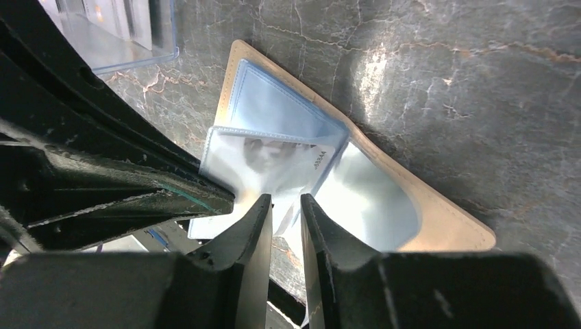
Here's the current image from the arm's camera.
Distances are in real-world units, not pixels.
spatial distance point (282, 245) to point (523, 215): 14.8 cm
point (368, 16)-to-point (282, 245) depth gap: 10.0 cm
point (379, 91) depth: 12.9 cm
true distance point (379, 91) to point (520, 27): 5.1 cm
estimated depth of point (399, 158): 13.6 cm
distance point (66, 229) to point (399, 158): 15.2 cm
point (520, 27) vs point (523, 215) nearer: point (520, 27)
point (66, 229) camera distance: 12.8 cm
